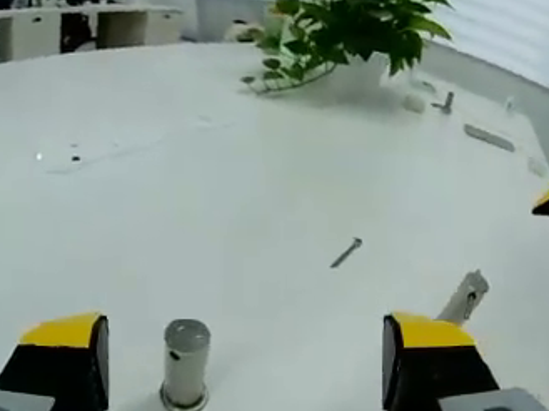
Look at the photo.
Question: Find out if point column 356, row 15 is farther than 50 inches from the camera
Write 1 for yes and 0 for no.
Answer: 0

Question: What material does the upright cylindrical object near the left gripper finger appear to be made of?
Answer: Shiny metal

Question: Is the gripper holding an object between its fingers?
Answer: No, there is nothing held between the gripper's fingers.

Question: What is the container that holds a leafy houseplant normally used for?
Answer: Holding a growing plant

